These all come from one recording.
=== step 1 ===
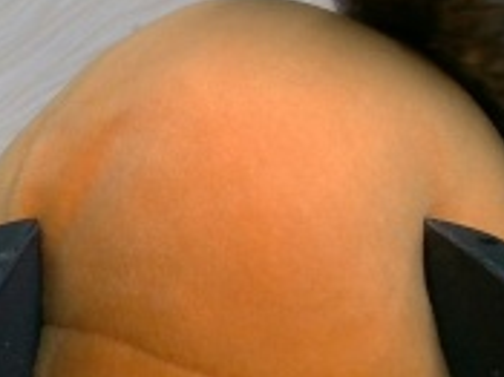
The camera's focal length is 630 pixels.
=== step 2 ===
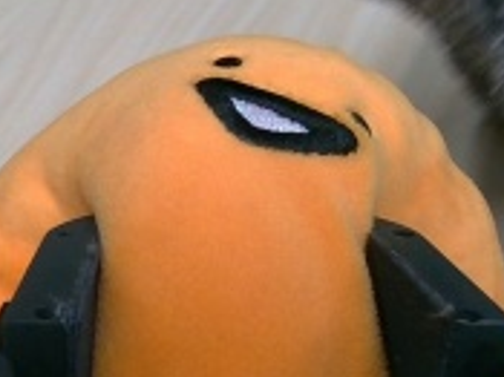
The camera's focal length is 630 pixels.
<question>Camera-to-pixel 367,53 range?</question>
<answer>~12.6 inches</answer>
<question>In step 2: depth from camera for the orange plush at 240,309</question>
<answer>~3.4 inches</answer>
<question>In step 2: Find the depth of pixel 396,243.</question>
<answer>~3.7 inches</answer>
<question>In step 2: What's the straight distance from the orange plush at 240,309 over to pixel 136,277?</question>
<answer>~0.6 inches</answer>
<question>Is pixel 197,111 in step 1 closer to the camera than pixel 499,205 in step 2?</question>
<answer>Yes</answer>
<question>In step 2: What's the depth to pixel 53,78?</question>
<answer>~12.4 inches</answer>
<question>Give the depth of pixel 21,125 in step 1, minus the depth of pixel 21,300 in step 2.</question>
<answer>6.5 inches</answer>
